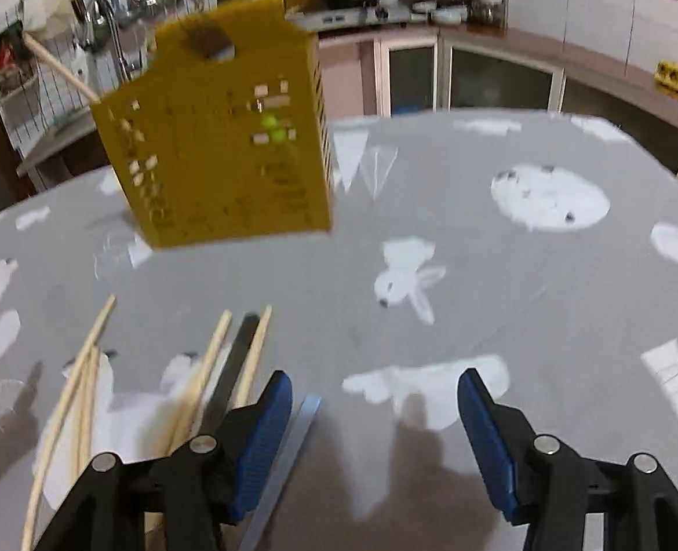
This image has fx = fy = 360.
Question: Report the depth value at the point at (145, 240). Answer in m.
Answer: 0.270

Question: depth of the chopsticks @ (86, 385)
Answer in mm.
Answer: 174

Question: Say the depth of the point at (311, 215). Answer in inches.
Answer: 9.5

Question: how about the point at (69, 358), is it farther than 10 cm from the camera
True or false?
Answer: true

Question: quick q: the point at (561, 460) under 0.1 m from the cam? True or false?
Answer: true

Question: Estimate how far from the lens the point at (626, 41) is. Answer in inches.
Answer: 34.8

